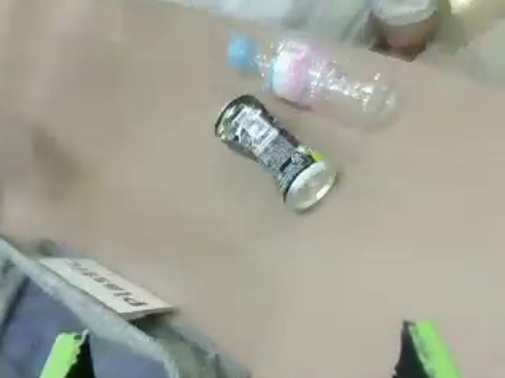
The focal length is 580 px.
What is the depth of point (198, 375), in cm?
38.5
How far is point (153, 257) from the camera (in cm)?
52.5
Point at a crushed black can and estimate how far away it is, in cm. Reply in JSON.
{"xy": [246, 126], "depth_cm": 49.4}
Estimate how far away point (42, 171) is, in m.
0.62
